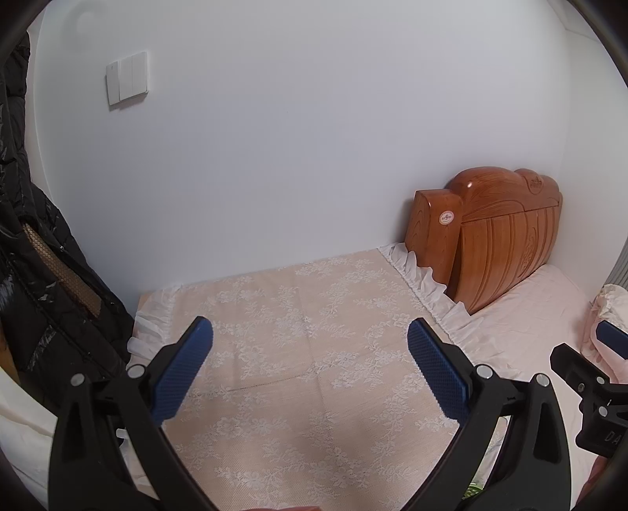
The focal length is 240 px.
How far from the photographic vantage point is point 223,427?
0.298 meters

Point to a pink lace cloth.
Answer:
(306, 353)

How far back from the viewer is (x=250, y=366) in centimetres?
39.9

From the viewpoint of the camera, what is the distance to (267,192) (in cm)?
49.7

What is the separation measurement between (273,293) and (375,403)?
326 millimetres

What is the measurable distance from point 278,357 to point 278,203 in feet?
1.051

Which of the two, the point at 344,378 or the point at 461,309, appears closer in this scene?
the point at 344,378

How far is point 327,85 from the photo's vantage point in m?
0.394

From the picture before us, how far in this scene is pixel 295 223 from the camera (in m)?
0.564

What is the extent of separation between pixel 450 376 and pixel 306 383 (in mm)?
357

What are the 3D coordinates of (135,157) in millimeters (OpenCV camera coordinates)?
(-337, -191, 351)

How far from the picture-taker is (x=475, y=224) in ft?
2.017

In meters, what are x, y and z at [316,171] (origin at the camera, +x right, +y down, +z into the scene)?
(0.014, -0.184, 0.502)

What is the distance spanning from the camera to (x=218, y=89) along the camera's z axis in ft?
1.113

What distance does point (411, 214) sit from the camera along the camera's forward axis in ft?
2.017

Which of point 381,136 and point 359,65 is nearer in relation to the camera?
point 359,65

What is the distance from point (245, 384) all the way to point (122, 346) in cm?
25.4

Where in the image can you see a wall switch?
(128, 77)

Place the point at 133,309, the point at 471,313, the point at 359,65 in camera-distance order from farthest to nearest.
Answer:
1. the point at 471,313
2. the point at 133,309
3. the point at 359,65

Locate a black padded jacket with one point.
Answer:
(39, 275)
